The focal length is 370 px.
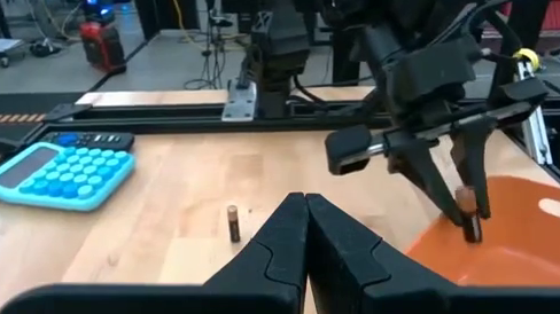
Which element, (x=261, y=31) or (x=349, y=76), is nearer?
(x=261, y=31)

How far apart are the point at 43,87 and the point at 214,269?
3.36 metres

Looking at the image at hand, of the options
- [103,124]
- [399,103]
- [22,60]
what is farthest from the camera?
[22,60]

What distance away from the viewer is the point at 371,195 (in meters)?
0.46

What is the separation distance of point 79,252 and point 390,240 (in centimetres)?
32.4

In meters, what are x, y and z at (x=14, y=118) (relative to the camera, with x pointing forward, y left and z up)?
(2.566, 1.868, 0.270)

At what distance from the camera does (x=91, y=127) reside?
58.7cm

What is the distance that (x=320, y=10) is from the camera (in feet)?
1.26

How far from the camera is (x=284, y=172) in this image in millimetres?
502

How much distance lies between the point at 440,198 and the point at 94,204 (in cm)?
36.8

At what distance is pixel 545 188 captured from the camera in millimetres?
328

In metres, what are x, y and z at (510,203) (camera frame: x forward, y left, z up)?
(0.354, -0.219, -0.044)

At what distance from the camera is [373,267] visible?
0.06 m

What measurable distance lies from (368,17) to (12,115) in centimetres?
301.0

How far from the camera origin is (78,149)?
50.6 centimetres

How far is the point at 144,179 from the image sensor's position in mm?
493

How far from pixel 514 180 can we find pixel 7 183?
56.2cm

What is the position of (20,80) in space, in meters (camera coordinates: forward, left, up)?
(3.177, 2.271, 0.667)

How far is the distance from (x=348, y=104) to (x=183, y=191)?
0.31 meters

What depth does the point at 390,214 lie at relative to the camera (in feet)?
1.40

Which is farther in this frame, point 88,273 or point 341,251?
point 88,273

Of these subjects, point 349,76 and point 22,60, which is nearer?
point 349,76

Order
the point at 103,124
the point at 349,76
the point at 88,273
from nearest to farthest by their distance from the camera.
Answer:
the point at 88,273 → the point at 103,124 → the point at 349,76
